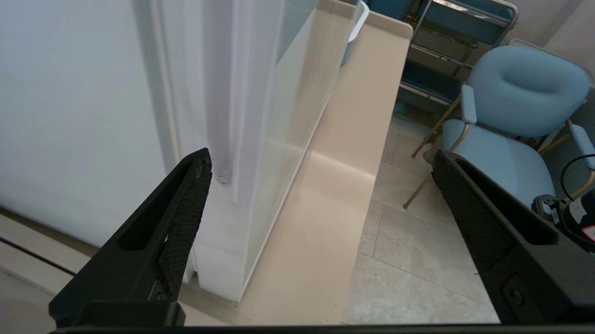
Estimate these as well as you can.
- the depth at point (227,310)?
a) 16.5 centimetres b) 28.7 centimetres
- b
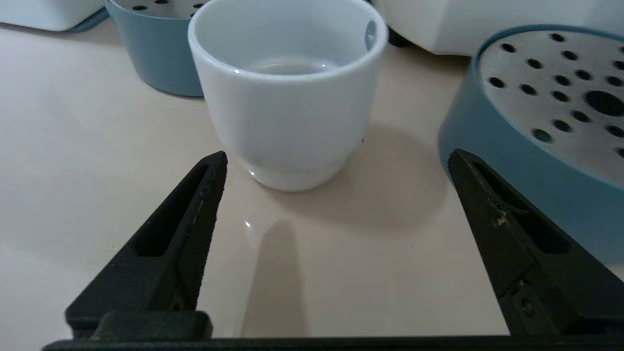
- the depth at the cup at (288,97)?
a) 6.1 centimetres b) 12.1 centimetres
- b
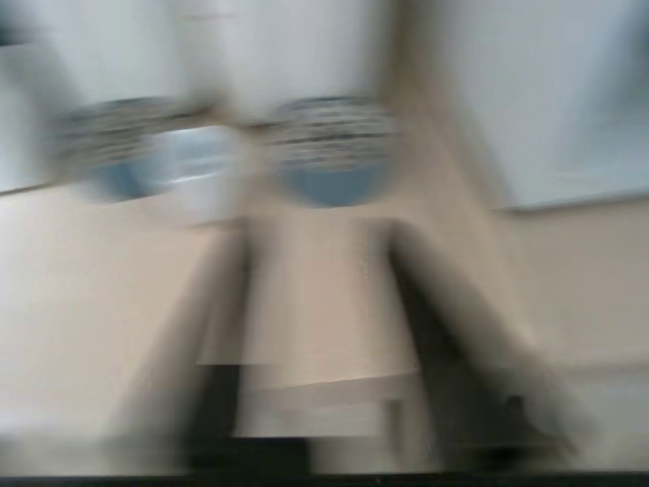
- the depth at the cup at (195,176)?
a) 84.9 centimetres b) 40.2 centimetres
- b
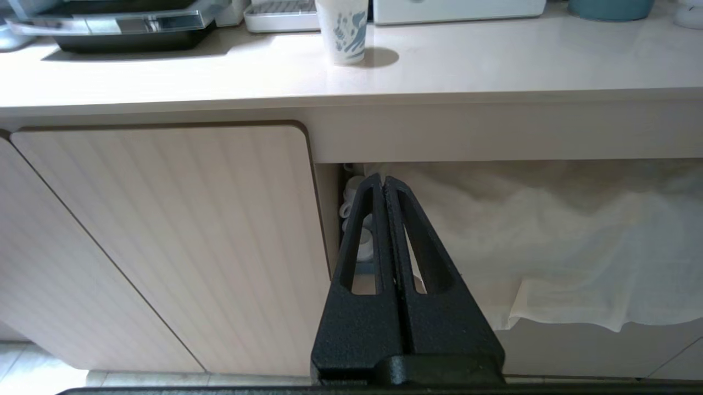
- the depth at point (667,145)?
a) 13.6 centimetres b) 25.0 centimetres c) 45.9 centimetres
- c
